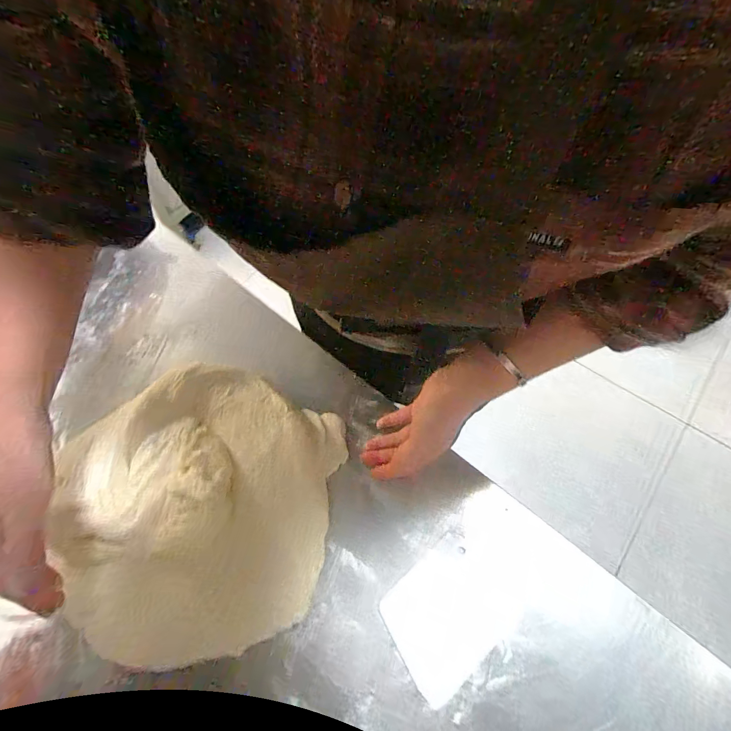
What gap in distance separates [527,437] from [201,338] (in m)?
1.36

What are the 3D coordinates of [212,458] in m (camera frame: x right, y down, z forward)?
(-0.148, 0.090, 0.365)

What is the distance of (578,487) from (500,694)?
3.978 feet

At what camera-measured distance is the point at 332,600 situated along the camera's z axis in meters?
0.37

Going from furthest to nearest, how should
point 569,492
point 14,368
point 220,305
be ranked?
point 569,492, point 220,305, point 14,368

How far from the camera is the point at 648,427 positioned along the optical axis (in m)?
1.31

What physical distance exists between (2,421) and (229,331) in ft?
1.17

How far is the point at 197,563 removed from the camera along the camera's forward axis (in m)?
0.34

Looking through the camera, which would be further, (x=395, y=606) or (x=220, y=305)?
(x=220, y=305)

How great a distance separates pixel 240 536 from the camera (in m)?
0.35

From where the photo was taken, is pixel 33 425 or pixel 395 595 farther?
pixel 395 595

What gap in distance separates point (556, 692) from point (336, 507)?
0.848 feet

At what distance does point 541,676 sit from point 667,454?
122.8 centimetres

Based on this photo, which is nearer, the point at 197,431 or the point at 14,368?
the point at 14,368

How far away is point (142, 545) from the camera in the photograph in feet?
1.12

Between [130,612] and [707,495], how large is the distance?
1.54m

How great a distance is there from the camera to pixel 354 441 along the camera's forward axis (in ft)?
1.48

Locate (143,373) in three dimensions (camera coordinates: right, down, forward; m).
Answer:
(-0.301, 0.011, 0.511)

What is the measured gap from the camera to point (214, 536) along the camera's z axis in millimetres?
343

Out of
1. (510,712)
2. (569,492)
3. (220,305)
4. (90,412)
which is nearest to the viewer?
(510,712)

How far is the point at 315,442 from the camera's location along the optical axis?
0.43 meters

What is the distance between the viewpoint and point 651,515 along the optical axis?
1.18 metres

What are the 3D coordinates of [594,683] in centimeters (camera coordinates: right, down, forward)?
(20.7, 28.8, 34.0)
